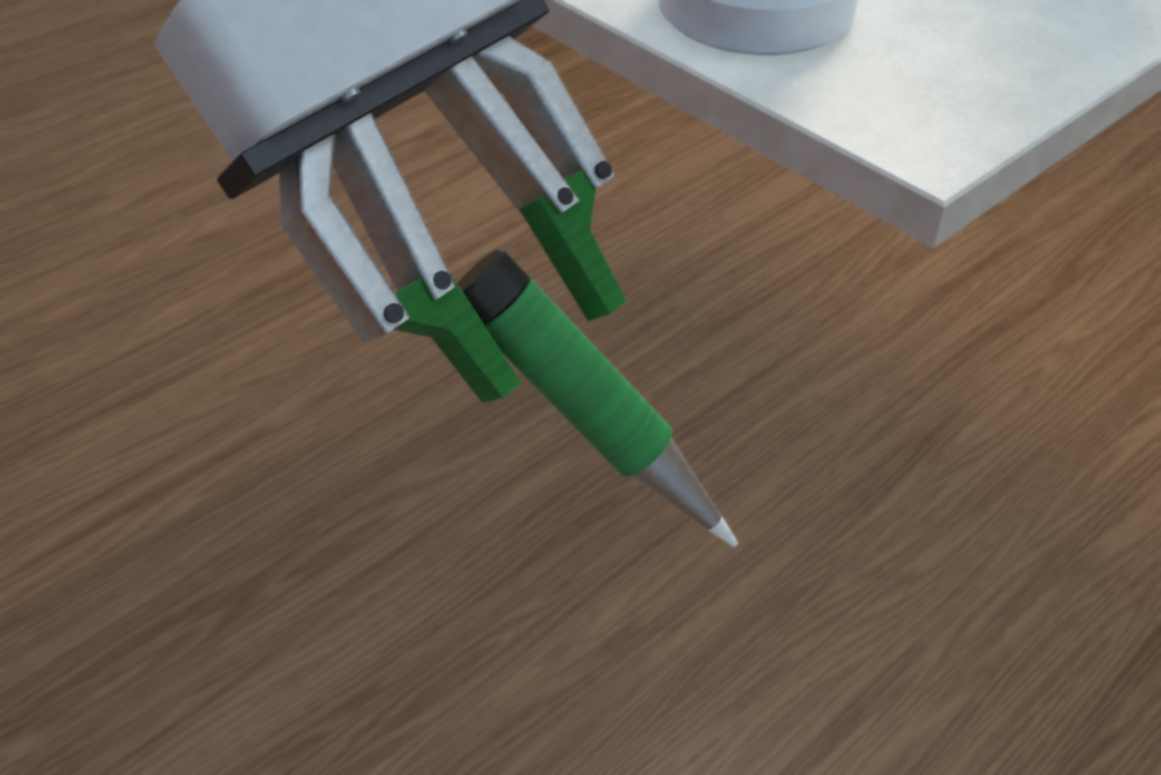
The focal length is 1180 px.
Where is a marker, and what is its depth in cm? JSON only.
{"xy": [585, 386], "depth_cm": 29.6}
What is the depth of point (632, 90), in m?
2.165
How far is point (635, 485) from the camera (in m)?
1.488
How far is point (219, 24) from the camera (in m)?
0.250
